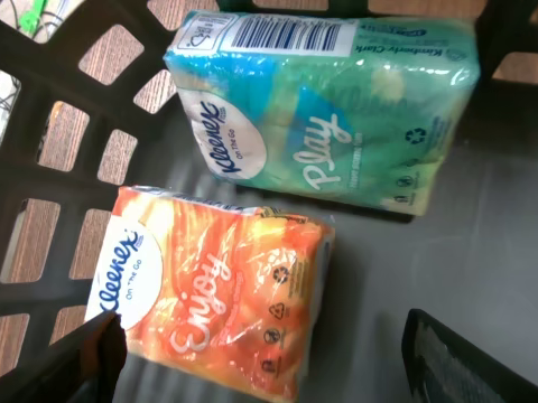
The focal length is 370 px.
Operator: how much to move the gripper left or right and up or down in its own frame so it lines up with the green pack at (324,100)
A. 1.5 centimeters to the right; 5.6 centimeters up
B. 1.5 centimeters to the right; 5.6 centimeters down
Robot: A
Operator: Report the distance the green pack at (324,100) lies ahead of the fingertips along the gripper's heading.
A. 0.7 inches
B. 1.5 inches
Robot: A
